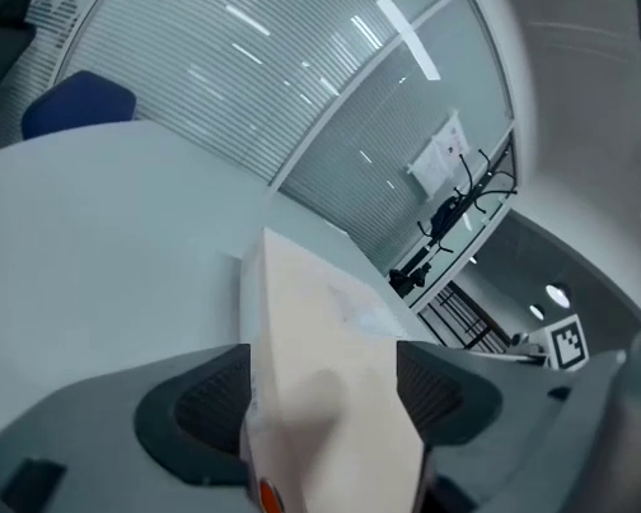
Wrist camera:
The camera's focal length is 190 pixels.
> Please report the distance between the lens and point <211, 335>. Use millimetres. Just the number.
170
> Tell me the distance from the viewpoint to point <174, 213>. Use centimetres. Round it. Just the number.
26
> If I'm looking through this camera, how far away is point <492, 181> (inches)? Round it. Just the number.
54
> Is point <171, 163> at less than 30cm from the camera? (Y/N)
N
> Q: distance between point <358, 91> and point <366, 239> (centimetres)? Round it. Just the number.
80
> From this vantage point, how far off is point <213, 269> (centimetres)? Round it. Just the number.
24
